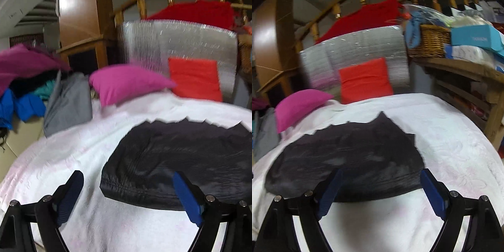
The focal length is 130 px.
(1) What's the range from the camera to the white blanket at pixel (77, 153)?
[1] 807 mm
[2] 401 mm
Solution: [2]
(2) What's the range from the camera to the point at (164, 156)?
[1] 438 mm
[2] 264 mm
[3] 159 mm
Solution: [2]
(3) What's the range from the camera to the point at (122, 131)?
[1] 485 mm
[2] 767 mm
Solution: [1]
(4) What's the range from the camera to the point at (142, 152)?
[1] 195 mm
[2] 297 mm
[3] 84 mm
[4] 128 mm
Solution: [2]
(5) What's the range from the camera to the point at (139, 203)?
[1] 105 mm
[2] 432 mm
[3] 213 mm
Solution: [3]
